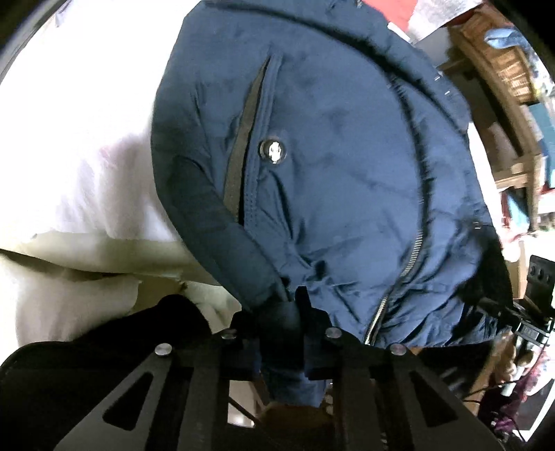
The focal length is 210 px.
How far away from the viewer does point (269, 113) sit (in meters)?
0.125

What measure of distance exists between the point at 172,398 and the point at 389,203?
0.183m

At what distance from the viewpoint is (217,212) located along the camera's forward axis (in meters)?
0.111

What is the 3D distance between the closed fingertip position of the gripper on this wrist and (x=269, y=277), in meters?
0.027

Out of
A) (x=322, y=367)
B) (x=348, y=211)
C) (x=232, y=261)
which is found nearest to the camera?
(x=322, y=367)

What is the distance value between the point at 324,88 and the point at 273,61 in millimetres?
44

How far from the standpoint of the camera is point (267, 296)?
10.6cm

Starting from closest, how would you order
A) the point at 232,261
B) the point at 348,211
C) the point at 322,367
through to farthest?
the point at 322,367, the point at 232,261, the point at 348,211

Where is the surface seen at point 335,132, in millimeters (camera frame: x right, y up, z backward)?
(42, 74, -135)

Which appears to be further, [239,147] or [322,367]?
[239,147]

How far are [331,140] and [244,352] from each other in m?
0.138

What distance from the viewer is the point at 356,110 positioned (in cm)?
13.6

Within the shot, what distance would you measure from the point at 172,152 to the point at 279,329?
0.117 metres

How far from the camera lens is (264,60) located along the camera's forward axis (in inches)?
4.59

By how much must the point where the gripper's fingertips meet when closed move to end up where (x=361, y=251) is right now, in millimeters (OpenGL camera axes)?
(65, 24, -25)

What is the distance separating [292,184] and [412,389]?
0.129 meters

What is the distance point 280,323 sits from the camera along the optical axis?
0.302 feet

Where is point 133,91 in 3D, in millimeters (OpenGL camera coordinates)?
(-101, 102, -97)

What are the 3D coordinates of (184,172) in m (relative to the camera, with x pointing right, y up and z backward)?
(-0.055, 0.038, -0.113)

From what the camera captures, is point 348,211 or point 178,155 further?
point 348,211

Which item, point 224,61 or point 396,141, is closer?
point 224,61

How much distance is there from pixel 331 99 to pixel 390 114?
0.059m

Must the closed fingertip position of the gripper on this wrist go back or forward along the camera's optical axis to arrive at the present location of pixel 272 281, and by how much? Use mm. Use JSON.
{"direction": "back", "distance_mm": 23}

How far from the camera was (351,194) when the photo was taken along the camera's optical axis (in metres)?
0.145

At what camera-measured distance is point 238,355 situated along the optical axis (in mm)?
71

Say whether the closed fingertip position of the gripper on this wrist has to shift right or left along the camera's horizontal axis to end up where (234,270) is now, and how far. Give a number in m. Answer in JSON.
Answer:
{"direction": "left", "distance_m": 0.022}

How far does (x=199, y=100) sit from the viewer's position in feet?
0.367
